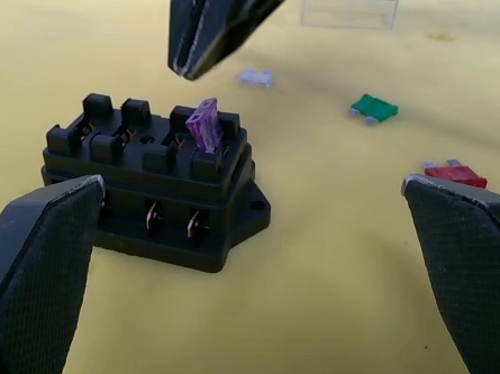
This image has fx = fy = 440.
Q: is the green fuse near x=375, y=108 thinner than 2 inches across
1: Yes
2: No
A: 1
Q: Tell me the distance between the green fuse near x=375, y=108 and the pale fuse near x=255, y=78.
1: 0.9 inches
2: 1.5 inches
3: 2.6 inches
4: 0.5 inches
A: 3
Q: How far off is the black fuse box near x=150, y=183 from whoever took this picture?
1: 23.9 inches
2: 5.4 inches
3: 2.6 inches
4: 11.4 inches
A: 2
